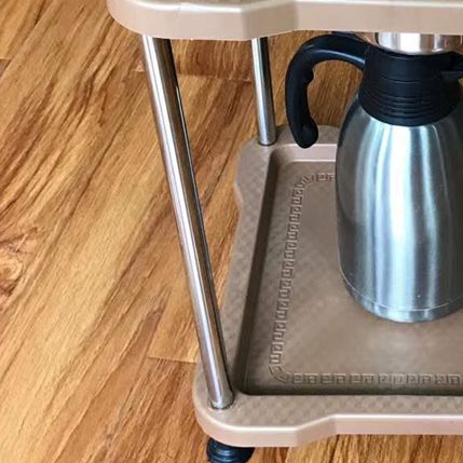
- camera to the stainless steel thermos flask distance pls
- 4.0 feet.
